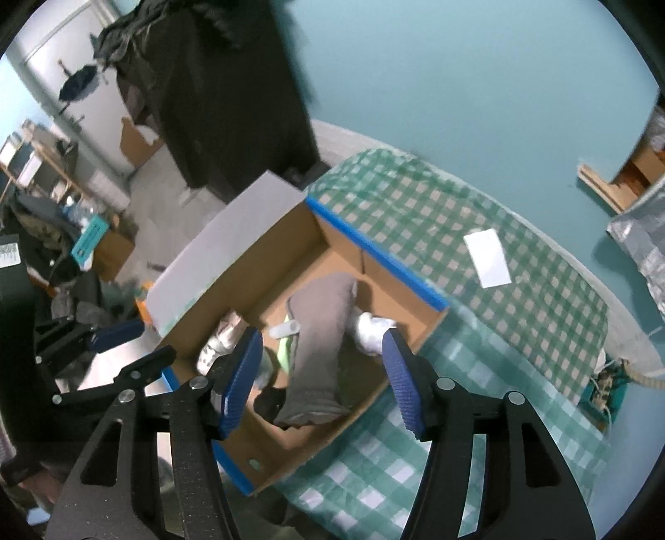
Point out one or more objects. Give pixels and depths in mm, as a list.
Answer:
- green checked tablecloth (478, 291): 625 mm

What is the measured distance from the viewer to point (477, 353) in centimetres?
30.0

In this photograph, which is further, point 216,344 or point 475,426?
point 216,344

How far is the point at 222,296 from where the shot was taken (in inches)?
12.73

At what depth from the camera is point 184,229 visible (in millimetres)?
1465

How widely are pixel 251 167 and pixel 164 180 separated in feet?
4.550

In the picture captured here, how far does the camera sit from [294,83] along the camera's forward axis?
0.815 meters

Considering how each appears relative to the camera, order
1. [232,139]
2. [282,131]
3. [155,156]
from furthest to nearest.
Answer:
[155,156] > [282,131] > [232,139]

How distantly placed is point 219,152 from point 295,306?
709 millimetres

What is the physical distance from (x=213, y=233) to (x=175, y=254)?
3.823 ft

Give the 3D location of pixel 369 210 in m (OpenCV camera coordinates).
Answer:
(0.155, -0.189, 0.814)

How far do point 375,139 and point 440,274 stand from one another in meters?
0.554

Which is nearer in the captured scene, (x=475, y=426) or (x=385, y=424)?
(x=475, y=426)

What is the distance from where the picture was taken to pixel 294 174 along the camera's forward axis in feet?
3.652

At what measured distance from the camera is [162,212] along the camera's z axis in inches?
62.82

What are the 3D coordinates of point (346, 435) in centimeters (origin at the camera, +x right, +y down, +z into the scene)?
(3.3, 22.5, 29.0)

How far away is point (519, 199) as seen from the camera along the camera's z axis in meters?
0.595

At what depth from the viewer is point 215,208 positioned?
146.8cm
